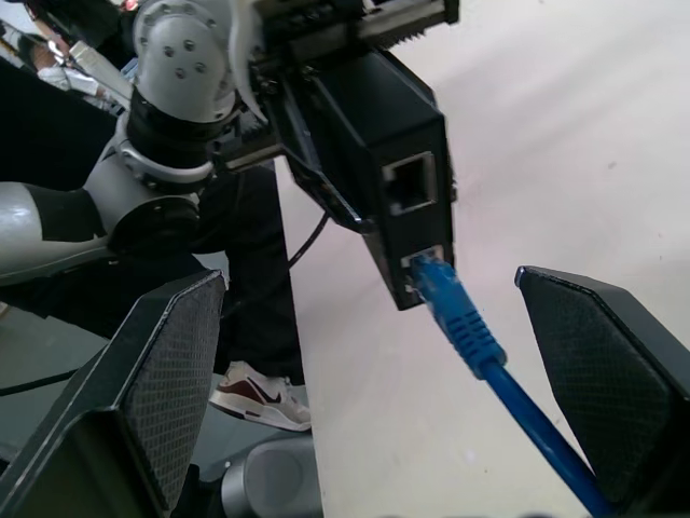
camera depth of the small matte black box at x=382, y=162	4 inches
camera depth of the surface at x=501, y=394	4 inches
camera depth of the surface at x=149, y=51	8 inches
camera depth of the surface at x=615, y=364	3 inches
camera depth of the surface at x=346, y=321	12 inches
